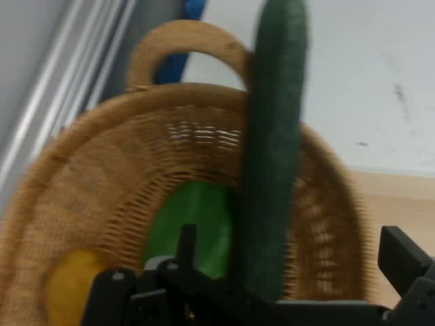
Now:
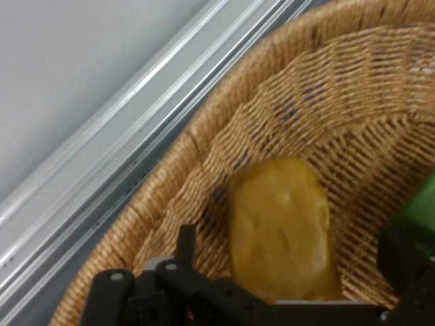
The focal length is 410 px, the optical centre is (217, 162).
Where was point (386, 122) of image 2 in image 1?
[149, 184]
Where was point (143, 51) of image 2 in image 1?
out of view
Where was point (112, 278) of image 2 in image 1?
on the gripper
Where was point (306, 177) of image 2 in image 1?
[80, 262]
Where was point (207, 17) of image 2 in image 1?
[17, 139]
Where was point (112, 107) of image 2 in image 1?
out of view
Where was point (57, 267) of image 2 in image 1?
out of view
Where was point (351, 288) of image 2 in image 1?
hidden
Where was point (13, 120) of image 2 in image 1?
out of view
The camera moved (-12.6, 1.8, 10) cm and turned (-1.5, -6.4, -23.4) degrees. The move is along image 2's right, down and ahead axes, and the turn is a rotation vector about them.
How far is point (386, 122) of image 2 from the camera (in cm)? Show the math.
Same point in image 1: (149, 184)
Lens distortion: small
With the camera's turn undone = (149, 184) rotated by (1.5, 6.4, 23.4) degrees = (193, 154)
Parallax in x = 193 − 386 = -193 px
Pixels from centre = 193 − 217 = -24 px
Depth = (focal length × move right − pixels from centre × move ahead) / parallax = (410 × (-12.6) − (-24) × 10) / (-193) = (-5166 − (-240)) / (-193) = -4926 / (-193) = 25.5 cm
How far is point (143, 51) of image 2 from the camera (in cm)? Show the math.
Same point in image 1: out of view, so can't triangulate
Depth ≈ 35.6 cm
